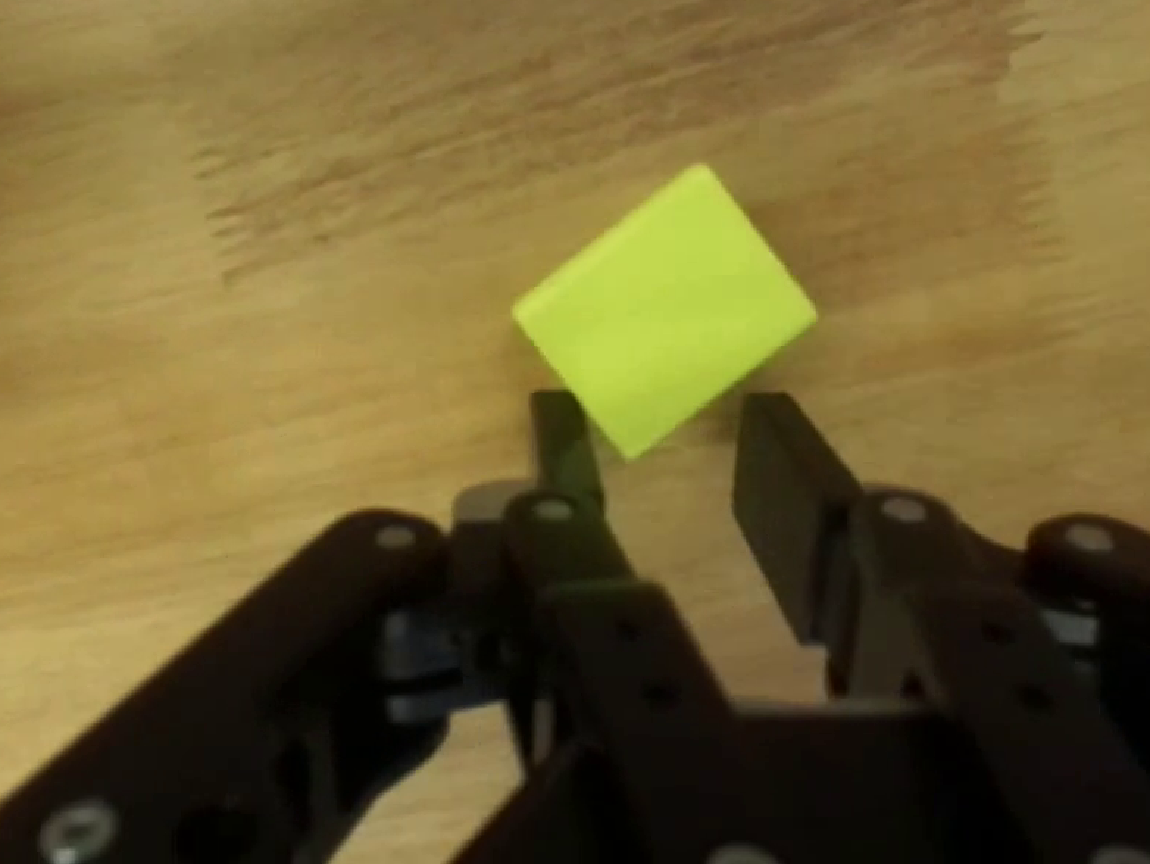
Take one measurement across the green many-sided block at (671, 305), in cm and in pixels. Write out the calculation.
Real size ~ 3.4 cm
Edges: (566, 387), (760, 238)
Apparent size = sqrt((760 - 566)**2 + (387 - 238)**2) = 245 px
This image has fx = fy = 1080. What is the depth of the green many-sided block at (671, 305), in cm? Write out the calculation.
Depth = focal length * real size / apparent size = 1080 * 3.4 / 245 = 15.0 cm
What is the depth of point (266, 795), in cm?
8.7
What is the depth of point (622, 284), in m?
0.151
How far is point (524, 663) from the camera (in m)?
0.119
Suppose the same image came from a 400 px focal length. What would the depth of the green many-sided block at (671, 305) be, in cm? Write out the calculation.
Depth = focal length * real size / apparent size = 400 * 3.4 / 245 = 5.6 cm
